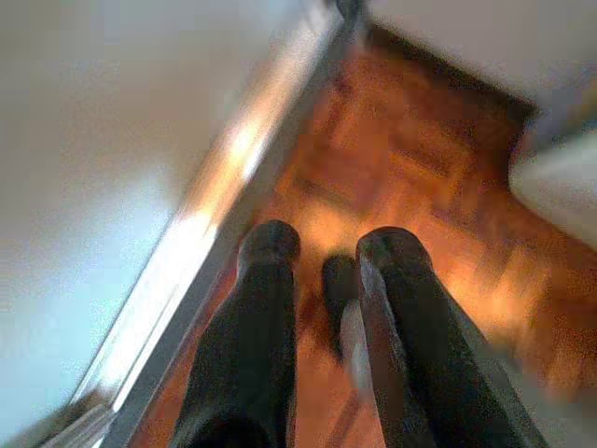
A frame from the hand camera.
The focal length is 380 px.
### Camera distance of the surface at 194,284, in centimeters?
About 62.4 centimeters.

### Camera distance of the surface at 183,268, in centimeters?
About 61.1 centimeters.

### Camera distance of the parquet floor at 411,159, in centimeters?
About 70.1 centimeters.

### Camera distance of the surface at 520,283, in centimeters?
About 68.4 centimeters.

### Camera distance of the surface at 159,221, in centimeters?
About 53.6 centimeters.

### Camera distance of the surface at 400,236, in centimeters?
About 9.6 centimeters.

